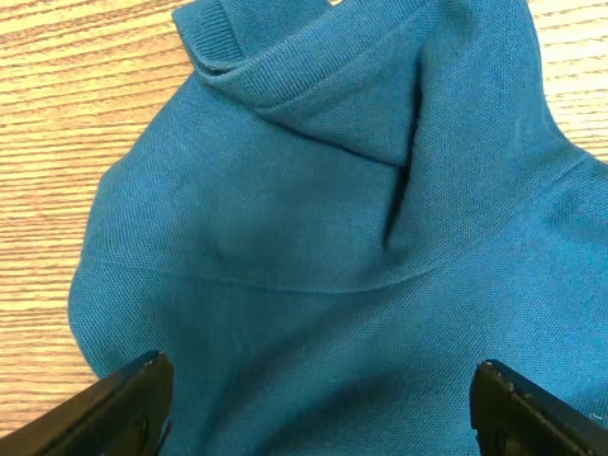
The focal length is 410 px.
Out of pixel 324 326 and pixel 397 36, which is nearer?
pixel 397 36

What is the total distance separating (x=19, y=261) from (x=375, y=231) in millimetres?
159

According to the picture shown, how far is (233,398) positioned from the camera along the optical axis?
0.566ft

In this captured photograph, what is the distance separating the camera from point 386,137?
0.16 m

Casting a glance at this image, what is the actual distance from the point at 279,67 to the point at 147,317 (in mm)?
103

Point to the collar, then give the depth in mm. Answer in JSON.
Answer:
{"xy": [336, 76], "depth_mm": 148}

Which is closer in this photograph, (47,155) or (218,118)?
(218,118)

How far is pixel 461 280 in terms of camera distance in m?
0.16

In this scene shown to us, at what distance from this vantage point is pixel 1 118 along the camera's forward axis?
19.1 cm

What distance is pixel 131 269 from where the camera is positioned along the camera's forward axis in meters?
0.16

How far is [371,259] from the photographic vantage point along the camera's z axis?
6.66 inches

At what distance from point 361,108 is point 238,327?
4.03 inches

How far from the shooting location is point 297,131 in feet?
0.55

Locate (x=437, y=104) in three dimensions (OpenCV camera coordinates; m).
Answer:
(0.050, -0.046, 0.150)

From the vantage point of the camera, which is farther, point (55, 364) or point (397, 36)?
point (55, 364)

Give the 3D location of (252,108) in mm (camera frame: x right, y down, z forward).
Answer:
(-20, -46, 161)

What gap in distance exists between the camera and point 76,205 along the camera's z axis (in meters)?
0.19

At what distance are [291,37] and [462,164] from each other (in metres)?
0.08
